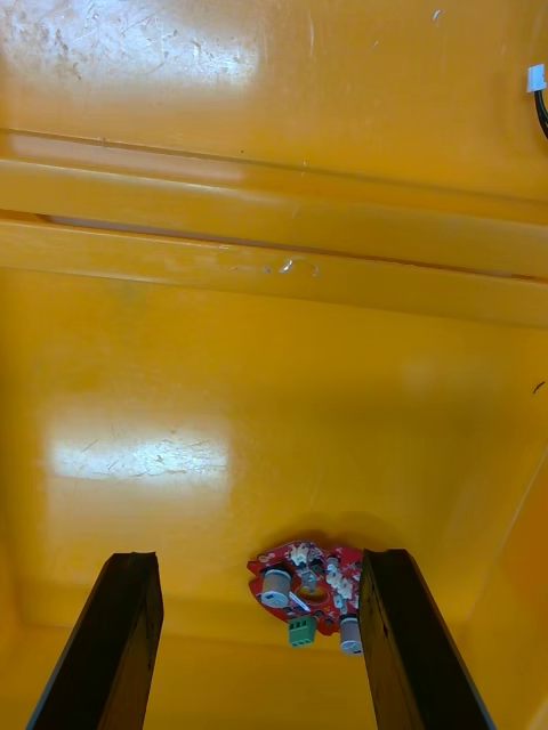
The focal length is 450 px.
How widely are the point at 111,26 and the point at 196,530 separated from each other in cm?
25.1

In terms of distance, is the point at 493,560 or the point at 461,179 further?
the point at 493,560

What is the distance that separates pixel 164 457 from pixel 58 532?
9.2 cm

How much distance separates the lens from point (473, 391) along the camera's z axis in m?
0.225

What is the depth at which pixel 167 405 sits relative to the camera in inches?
9.15

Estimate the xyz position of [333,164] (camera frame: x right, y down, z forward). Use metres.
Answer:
(0.029, -0.077, 0.183)

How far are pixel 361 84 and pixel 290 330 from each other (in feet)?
0.343

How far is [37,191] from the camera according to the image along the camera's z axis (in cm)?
12.9

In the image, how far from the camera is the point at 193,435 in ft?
0.786

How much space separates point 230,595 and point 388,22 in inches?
12.44

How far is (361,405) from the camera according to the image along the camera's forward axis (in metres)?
0.229

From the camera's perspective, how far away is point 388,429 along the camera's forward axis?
235 mm

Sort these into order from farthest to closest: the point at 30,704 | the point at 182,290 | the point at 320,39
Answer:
the point at 30,704
the point at 182,290
the point at 320,39

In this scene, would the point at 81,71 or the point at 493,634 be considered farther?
the point at 493,634

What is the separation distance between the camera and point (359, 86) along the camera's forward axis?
0.171 meters

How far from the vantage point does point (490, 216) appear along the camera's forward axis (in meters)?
0.130

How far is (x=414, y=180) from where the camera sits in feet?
0.604

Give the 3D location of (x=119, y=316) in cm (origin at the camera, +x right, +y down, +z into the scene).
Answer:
(-6.8, -1.8, 21.3)

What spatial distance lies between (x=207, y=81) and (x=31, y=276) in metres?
0.116

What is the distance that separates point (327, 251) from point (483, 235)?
4.6 centimetres

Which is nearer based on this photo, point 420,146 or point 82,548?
point 420,146

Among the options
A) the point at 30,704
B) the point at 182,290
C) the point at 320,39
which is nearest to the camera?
the point at 320,39

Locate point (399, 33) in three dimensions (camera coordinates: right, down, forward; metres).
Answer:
(0.050, -0.119, 0.164)
